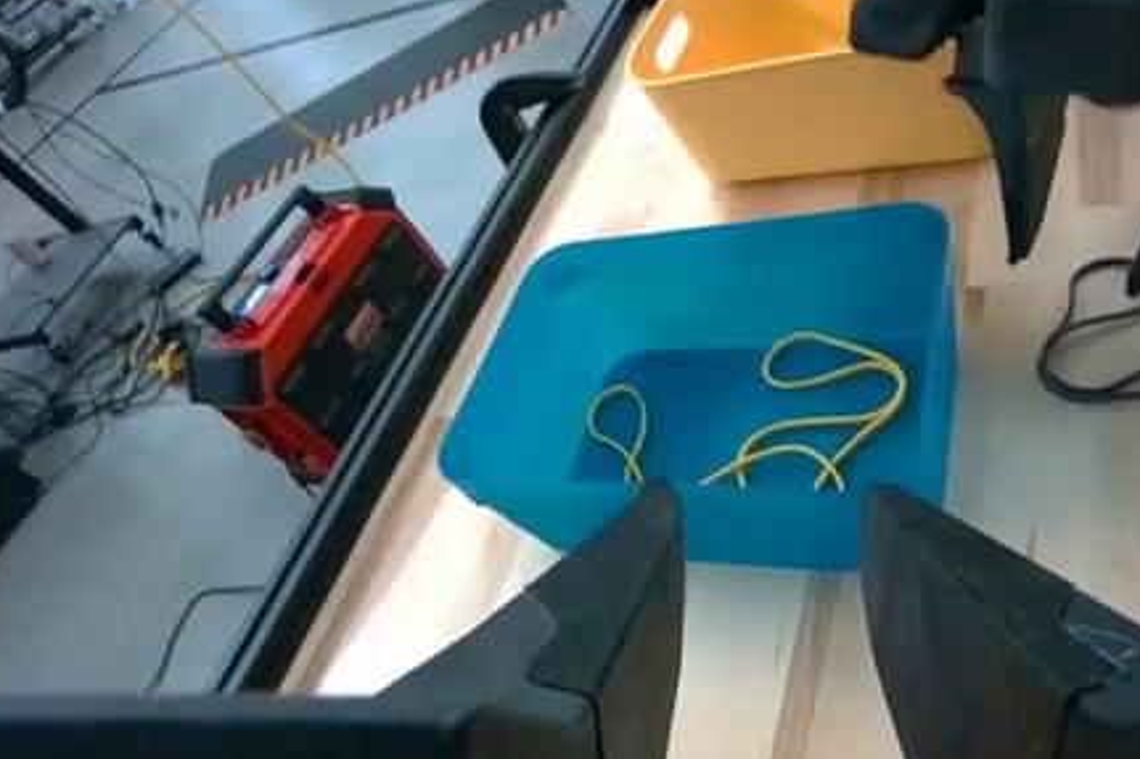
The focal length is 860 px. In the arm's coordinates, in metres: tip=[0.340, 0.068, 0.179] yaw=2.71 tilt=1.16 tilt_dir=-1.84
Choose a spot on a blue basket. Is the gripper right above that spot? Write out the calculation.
Blue basket: pixel (715, 387)
Where the gripper would land: below the picture
Error right in the picture ≈ -0.070 m
Error up in the picture ≈ 0.202 m
Picture right, in the arm's axes = (cos(yaw), sin(yaw)) = (cos(2.71), sin(2.71)) = (-0.908, 0.418)
Picture up, in the arm's axes = (-sin(yaw), cos(yaw)) = (-0.418, -0.908)
Move = error right · picture right + error up · picture up = -0.070 · (-0.908, 0.418) + 0.202 · (-0.418, -0.908) = (-0.021, -0.213) m
Target = tip + move = (0.340, 0.068) + (-0.021, -0.213) = (0.319, -0.145) m
Distance to move = √((-0.021)² + (-0.213)²) = 0.214 m
Lined up (within 0.02 m)? 0.214 ≥ 0.02, so no
